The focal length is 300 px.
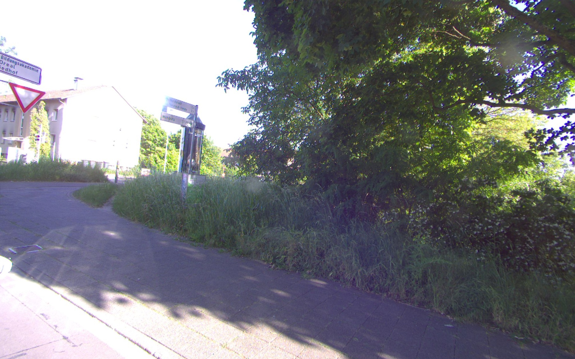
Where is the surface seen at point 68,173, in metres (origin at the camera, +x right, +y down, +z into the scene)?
(-9.95, -0.60, 13.36)

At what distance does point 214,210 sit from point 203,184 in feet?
2.13

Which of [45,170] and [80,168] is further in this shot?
[80,168]

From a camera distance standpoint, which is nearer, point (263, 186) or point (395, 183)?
point (395, 183)

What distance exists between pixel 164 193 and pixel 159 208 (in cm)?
81

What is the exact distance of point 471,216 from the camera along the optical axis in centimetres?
774

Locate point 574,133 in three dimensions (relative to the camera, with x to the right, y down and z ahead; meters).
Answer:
(6.09, -1.12, 6.31)

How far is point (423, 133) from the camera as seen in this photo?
10.8 m

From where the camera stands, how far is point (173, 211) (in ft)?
22.6

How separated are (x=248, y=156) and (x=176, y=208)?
378 cm

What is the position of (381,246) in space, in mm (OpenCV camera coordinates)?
(1585, 960, 5030)

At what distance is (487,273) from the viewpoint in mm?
4535

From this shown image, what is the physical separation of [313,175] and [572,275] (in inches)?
217

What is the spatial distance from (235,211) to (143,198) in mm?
2802

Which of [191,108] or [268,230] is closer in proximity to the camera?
[268,230]

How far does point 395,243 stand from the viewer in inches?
221

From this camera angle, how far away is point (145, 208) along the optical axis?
293 inches

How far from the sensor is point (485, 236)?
6658 millimetres

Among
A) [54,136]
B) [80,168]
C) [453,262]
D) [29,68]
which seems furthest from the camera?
[54,136]

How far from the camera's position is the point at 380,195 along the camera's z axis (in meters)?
8.47

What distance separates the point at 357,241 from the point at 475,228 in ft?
10.4

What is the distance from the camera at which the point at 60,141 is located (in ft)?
106

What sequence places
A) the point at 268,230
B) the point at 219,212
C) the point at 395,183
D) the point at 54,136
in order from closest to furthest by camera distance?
1. the point at 268,230
2. the point at 219,212
3. the point at 395,183
4. the point at 54,136
